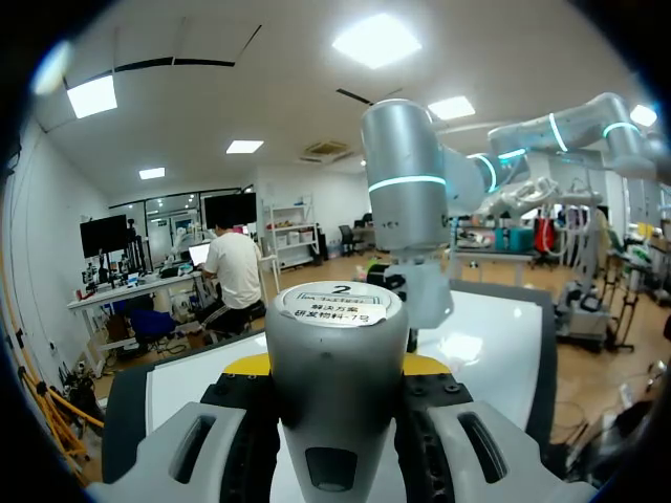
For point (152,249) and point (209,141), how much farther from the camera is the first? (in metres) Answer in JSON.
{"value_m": 1.24}
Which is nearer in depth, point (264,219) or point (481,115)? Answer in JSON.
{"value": "point (481,115)"}
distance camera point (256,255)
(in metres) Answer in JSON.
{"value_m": 1.82}
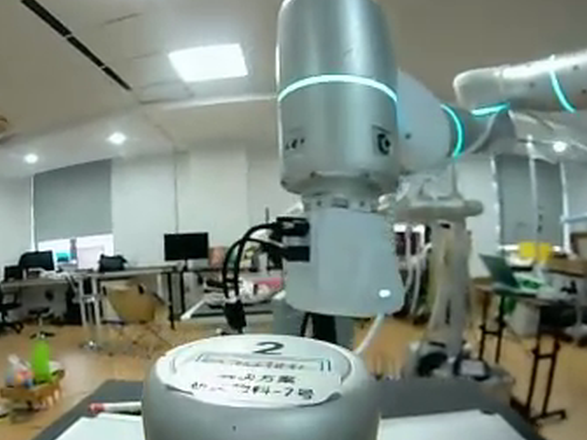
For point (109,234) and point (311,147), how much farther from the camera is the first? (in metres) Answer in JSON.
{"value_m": 4.64}
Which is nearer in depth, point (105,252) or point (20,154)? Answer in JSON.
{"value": "point (20,154)"}
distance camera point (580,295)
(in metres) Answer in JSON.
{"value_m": 1.63}
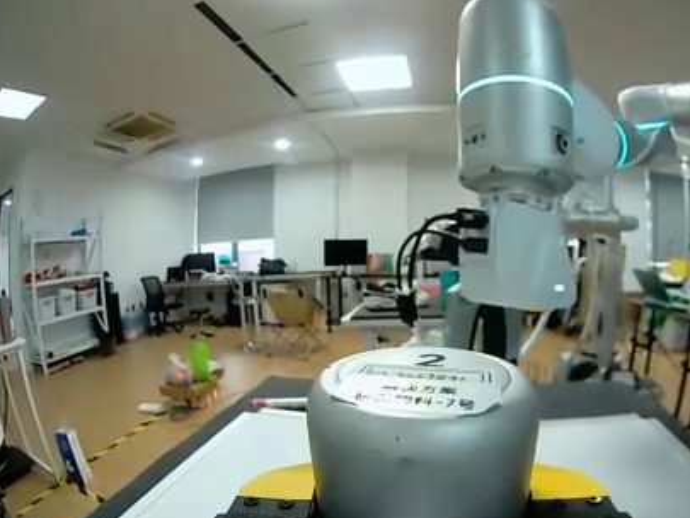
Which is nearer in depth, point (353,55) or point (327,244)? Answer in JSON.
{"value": "point (353,55)"}
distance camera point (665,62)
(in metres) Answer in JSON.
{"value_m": 1.70}
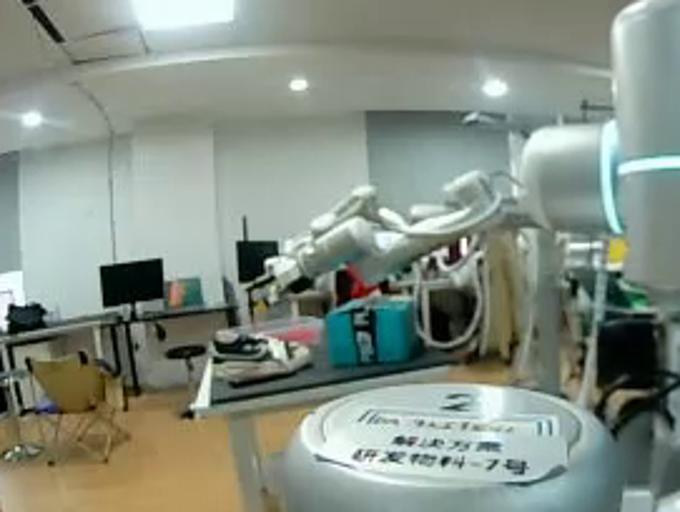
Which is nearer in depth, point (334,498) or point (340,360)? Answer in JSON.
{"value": "point (334,498)"}
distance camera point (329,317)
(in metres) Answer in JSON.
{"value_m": 1.50}
